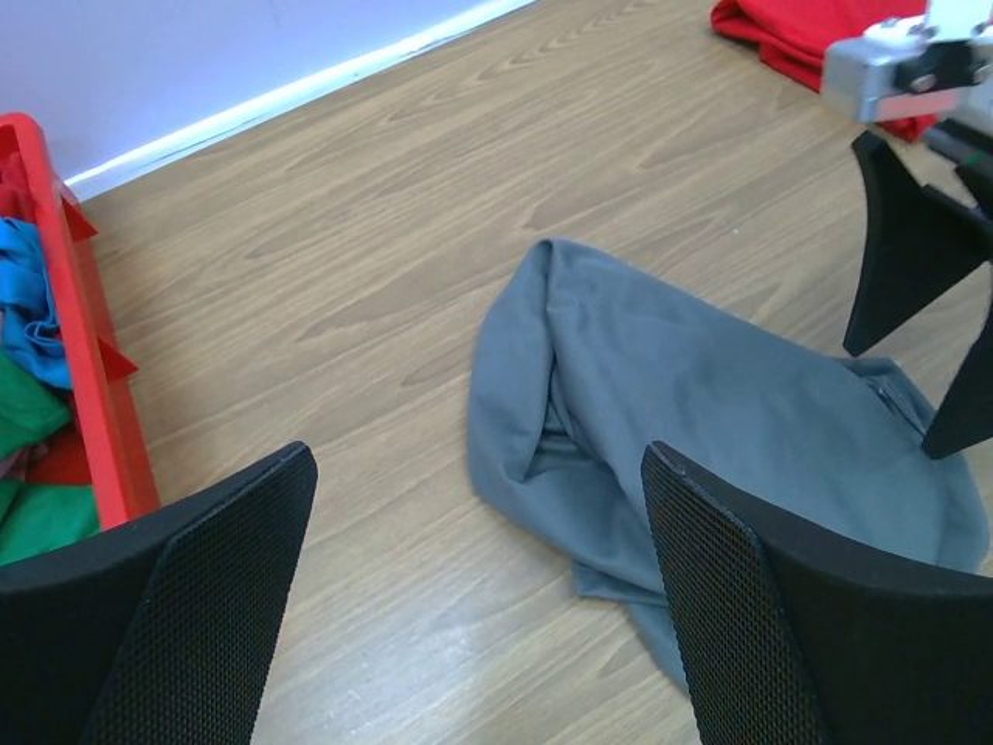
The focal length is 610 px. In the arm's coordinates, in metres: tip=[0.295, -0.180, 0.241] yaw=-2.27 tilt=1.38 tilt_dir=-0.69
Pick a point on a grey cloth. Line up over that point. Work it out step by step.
Grey cloth: at (601, 360)
Spot straight below the gripper: (518, 603)
Gap right in the image ≈ 0.054 m
Gap up in the image ≈ 0.129 m
Image right, in the arm's axes = (cos(yaw), sin(yaw)) = (cos(-2.27), sin(-2.27)) = (-0.644, -0.765)
Image up, in the arm's axes = (-sin(yaw), cos(yaw)) = (0.765, -0.644)
Move = gap right × image right + gap up × image up = 0.054 × (-0.644, -0.765) + 0.129 × (0.765, -0.644) = (0.064, -0.124) m
Goal = tip + move = (0.295, -0.180) + (0.064, -0.124) = (0.359, -0.304) m
Length of the move = √(0.064² + (-0.124)²) = 0.140 m
Already lined up (within 0.02 m)? 0.140 ≥ 0.02, so no
